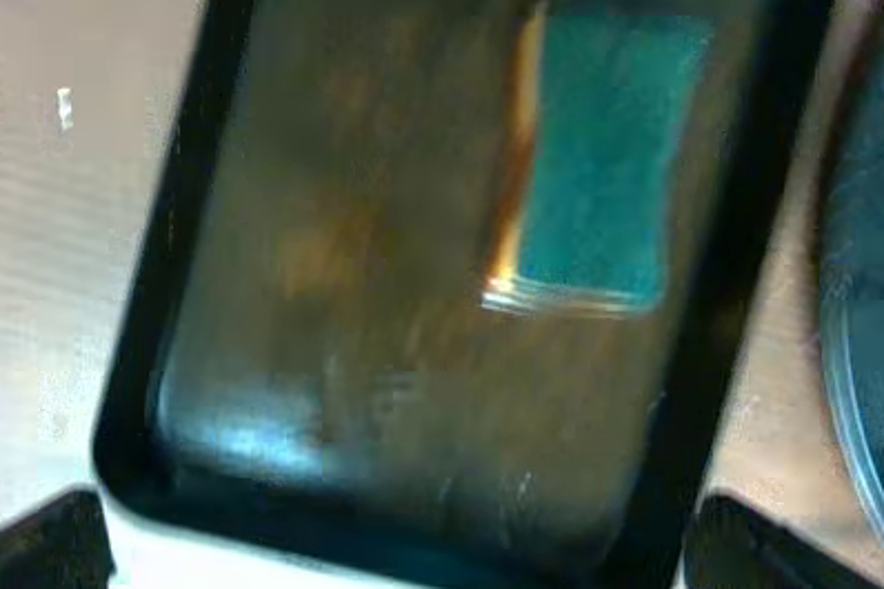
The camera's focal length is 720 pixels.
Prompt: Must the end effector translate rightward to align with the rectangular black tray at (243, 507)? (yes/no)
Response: no

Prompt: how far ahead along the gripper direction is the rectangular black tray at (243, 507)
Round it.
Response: ~12 centimeters

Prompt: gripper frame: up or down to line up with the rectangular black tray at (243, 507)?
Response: down

